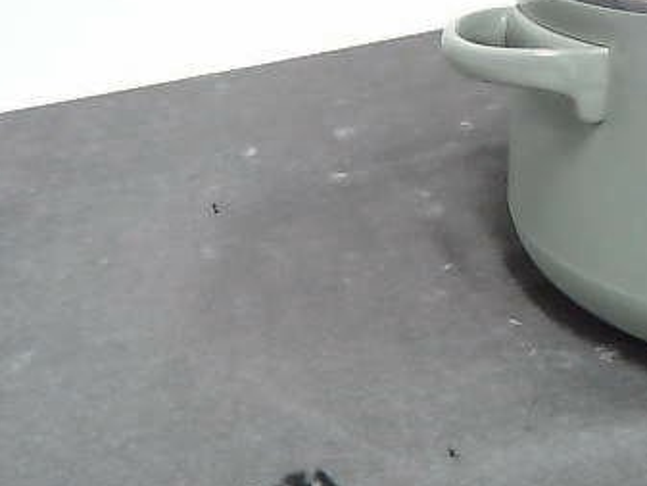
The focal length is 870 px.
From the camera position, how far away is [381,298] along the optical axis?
40.3 centimetres

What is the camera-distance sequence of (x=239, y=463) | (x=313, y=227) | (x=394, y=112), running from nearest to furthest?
(x=239, y=463), (x=313, y=227), (x=394, y=112)

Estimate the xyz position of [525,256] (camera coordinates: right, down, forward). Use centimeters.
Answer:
(9.6, 0.7, 41.7)

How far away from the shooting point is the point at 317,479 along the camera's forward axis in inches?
11.83

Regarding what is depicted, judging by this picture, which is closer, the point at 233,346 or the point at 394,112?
the point at 233,346

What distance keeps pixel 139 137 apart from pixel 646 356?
0.427 meters

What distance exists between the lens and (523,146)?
1.145ft

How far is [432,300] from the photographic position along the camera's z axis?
39.5 cm

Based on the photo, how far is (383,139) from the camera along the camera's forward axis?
57.9 centimetres

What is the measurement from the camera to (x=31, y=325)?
0.422 metres

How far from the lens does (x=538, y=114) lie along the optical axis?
0.327 m

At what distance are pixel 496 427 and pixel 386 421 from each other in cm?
4.0

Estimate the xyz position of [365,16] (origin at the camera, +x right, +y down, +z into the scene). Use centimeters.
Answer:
(3.7, -19.9, 79.6)

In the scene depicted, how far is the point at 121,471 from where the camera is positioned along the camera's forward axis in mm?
318

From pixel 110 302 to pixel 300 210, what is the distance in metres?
0.124

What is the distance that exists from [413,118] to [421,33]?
8.40 inches

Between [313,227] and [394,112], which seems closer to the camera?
[313,227]

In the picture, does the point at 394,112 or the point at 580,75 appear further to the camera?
the point at 394,112

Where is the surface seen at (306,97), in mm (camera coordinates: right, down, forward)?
(-13, -111, 680)

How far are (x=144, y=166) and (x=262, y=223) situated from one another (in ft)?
0.469

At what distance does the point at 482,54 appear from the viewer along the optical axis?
297 millimetres

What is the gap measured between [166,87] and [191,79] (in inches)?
0.90

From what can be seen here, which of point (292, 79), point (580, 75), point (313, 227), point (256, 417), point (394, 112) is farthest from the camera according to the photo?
point (292, 79)
